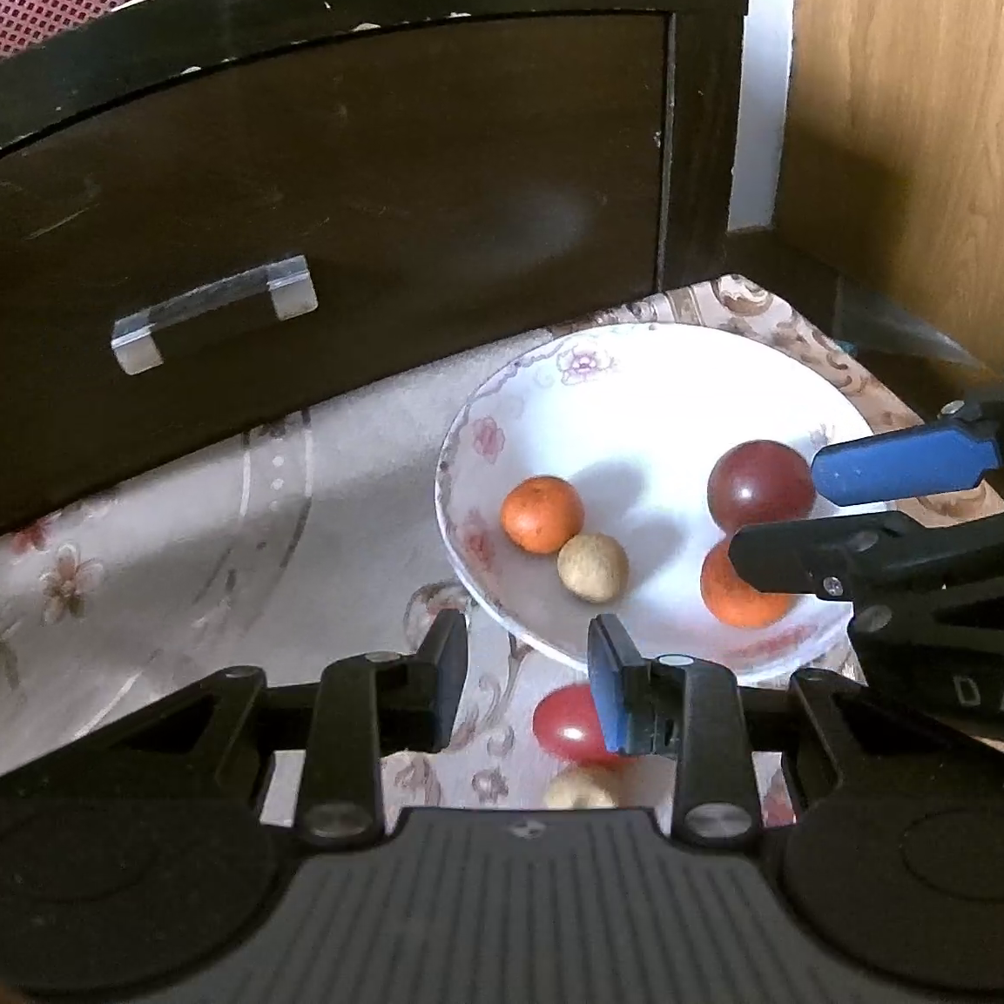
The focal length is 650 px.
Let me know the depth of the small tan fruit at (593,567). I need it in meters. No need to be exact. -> 0.21 meters
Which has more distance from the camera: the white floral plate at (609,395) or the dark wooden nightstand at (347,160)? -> the white floral plate
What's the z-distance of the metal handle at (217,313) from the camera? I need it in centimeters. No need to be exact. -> 23 centimeters
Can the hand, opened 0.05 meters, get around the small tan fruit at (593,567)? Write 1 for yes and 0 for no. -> 1
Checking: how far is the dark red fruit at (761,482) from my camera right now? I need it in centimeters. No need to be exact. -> 21 centimeters
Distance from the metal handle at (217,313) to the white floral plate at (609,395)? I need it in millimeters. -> 171 millimeters
